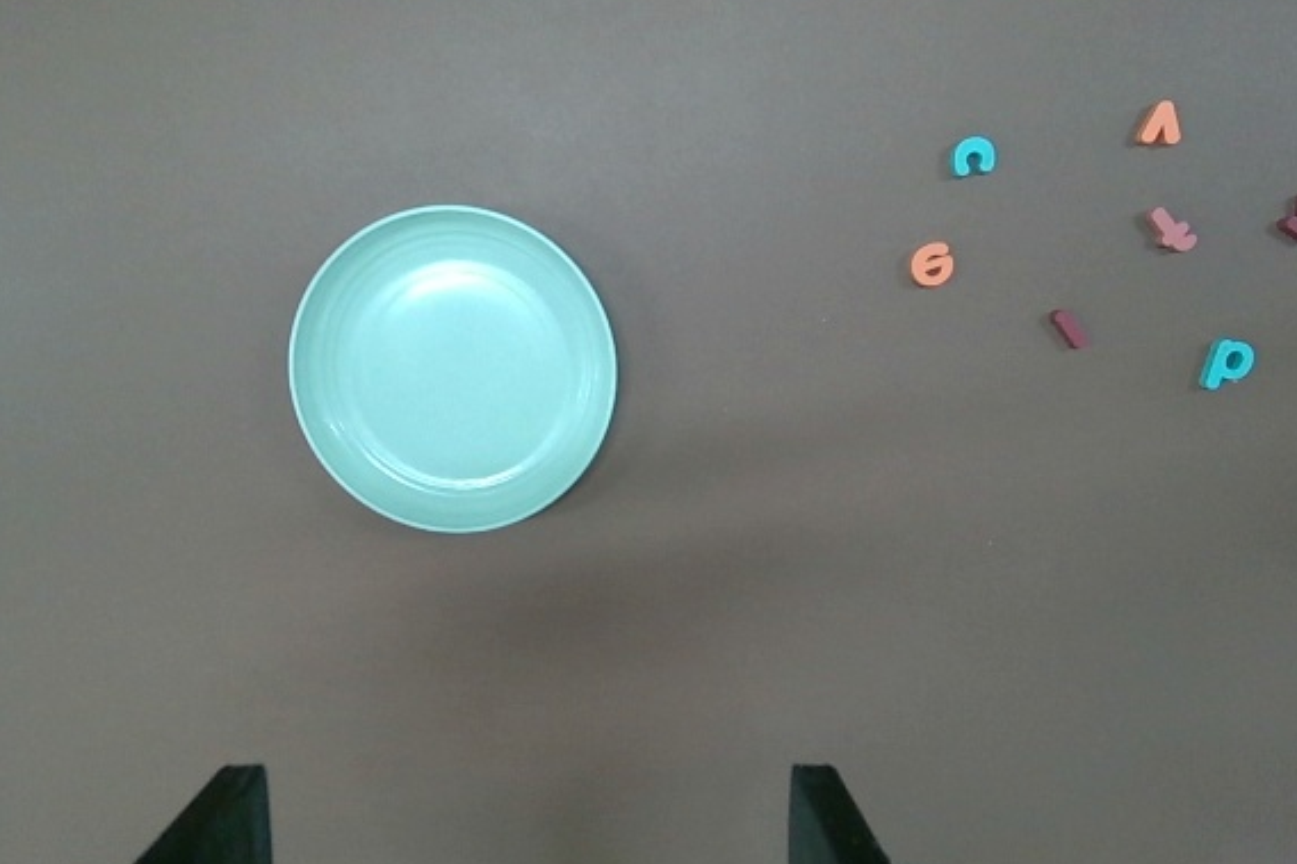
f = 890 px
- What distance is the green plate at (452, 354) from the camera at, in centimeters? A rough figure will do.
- 55 cm
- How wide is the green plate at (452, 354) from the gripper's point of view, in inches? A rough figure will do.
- 8 in
